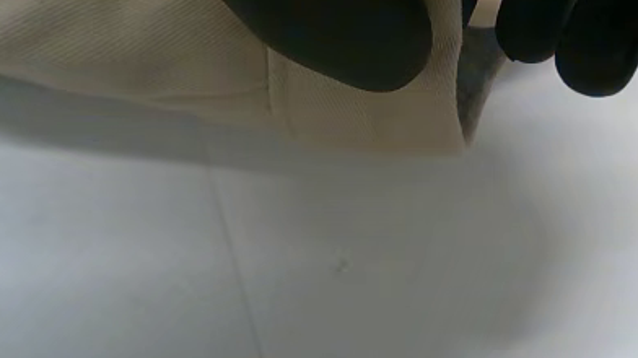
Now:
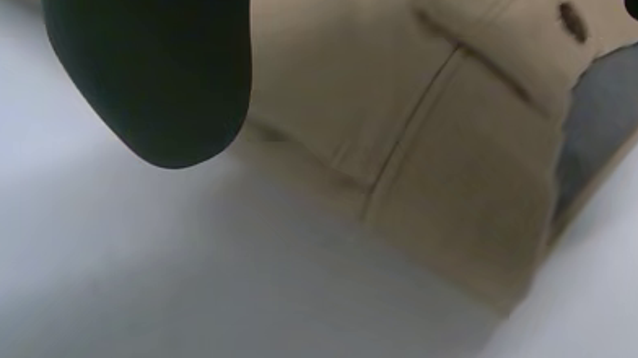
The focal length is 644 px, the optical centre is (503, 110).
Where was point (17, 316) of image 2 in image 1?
out of view
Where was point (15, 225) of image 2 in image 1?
out of view
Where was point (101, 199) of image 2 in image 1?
out of view
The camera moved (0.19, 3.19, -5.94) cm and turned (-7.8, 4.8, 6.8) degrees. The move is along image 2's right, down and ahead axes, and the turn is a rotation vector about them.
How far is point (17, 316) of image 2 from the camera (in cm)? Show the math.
Same point in image 1: out of view, so can't triangulate
Depth by eye ≈ 11.6 cm
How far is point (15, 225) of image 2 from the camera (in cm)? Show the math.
Same point in image 1: out of view, so can't triangulate
Depth by eye ≈ 12.3 cm
